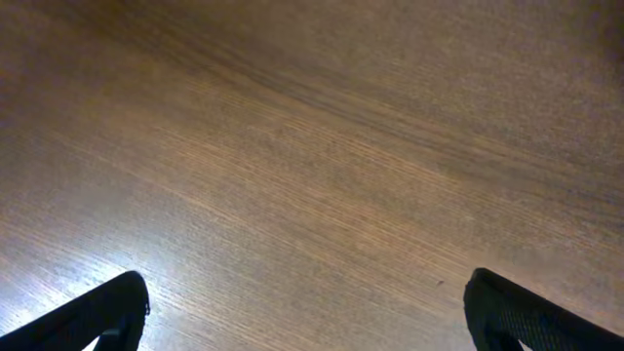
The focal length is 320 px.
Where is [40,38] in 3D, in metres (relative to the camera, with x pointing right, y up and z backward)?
(-0.254, 0.128, -0.292)

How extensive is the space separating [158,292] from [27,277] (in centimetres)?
11.7

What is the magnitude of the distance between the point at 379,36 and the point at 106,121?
9.54 inches

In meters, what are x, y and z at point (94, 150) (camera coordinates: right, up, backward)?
(-0.188, 0.022, -0.269)

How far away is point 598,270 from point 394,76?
0.196 m

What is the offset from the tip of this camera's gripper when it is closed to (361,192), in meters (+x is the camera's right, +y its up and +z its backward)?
(0.037, 0.022, -0.144)

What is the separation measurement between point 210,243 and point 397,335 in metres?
0.154

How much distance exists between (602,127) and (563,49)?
0.212ft

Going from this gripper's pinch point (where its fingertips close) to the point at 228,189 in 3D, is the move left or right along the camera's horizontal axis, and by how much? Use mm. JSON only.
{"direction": "left", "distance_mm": 66}

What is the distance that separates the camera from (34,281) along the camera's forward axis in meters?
0.258

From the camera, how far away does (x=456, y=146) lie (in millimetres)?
236

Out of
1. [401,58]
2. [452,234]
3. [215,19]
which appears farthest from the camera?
[215,19]

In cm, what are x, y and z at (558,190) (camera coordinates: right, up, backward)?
(17.5, -1.0, -22.3)

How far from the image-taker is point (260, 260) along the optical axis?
0.240 metres

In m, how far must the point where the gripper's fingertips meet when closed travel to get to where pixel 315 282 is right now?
0.145

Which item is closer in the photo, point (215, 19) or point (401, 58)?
point (401, 58)

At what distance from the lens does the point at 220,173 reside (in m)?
0.253

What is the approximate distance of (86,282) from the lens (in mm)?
253

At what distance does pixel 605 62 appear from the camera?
23.2 cm

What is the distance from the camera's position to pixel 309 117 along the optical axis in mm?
252

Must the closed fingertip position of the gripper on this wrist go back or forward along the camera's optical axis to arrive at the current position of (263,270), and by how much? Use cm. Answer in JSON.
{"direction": "forward", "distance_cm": 14.4}

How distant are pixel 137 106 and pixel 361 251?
0.728 feet

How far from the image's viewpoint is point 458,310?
220mm

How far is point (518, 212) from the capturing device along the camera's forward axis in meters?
0.224

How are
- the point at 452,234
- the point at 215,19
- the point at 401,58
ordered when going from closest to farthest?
the point at 452,234 < the point at 401,58 < the point at 215,19

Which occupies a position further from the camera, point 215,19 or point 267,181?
point 215,19
